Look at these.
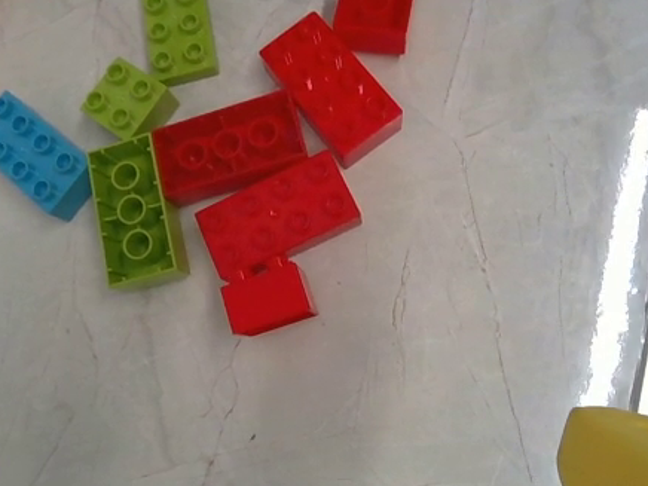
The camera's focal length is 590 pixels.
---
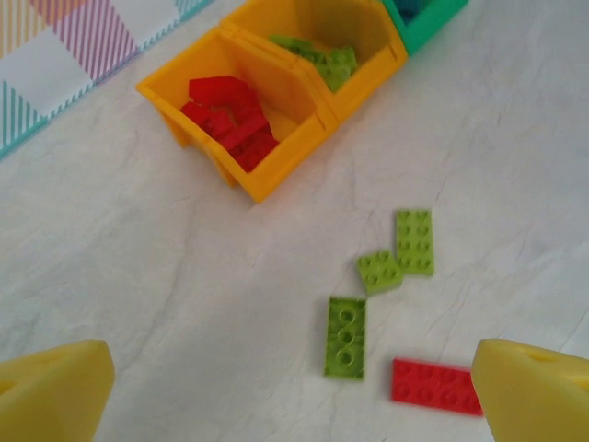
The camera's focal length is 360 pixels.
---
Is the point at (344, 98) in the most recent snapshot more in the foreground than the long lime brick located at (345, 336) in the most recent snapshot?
No
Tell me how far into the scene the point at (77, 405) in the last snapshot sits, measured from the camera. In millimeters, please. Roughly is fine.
79
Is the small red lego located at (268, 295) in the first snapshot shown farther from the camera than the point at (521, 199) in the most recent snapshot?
No
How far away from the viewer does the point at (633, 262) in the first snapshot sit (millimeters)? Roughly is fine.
243
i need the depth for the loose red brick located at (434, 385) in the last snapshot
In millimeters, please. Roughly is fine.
263
